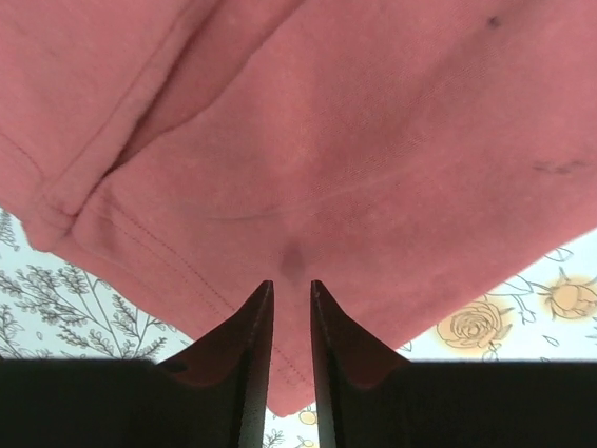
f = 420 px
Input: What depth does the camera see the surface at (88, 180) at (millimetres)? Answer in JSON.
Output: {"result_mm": 161}
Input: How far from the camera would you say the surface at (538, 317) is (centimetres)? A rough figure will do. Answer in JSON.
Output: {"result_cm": 17}
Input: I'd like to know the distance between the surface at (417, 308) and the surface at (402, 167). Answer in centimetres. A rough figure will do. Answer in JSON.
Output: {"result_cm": 6}
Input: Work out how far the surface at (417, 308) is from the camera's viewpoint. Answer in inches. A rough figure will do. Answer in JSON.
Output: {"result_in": 7}
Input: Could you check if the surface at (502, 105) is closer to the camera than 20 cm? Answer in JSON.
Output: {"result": true}
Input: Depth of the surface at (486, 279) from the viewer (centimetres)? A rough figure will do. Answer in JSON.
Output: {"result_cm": 16}
